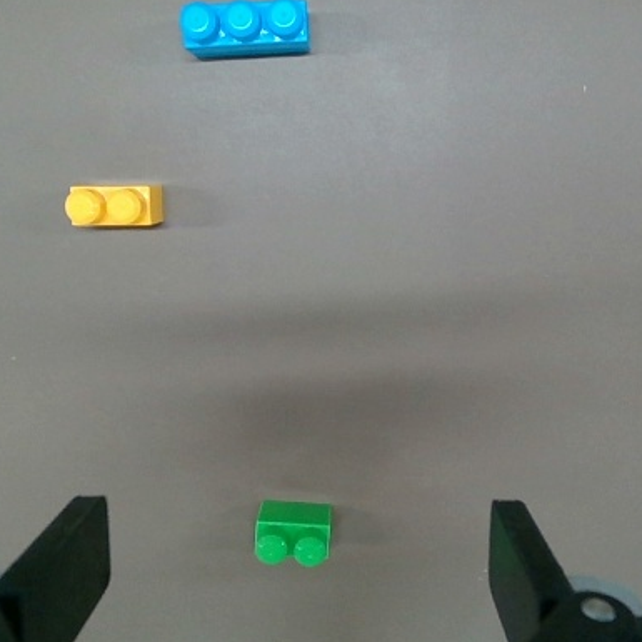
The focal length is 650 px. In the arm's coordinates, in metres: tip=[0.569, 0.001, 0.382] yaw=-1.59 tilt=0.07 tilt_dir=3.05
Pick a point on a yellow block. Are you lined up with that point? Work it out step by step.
Yellow block: at (129, 204)
Where the gripper would land: (334, 267)
Offset right in the picture ≈ -0.154 m
Offset up in the picture ≈ 0.060 m
Picture right, in the arm's axes = (cos(yaw), sin(yaw)) = (cos(-1.59), sin(-1.59)) = (-0.019, -1.000)
Picture up, in the arm's axes = (-sin(yaw), cos(yaw)) = (1.000, -0.019)
Move = offset right × picture right + offset up × picture up = -0.154 × (-0.019, -1.000) + 0.060 × (1.000, -0.019) = (0.063, 0.153) m
New position = tip + move = (0.569, 0.001) + (0.063, 0.153) = (0.632, 0.154) m
Distance to move = √(0.063² + 0.153²) = 0.165 m
Lined up (within 0.02 m)? 0.165 ≥ 0.02, so no
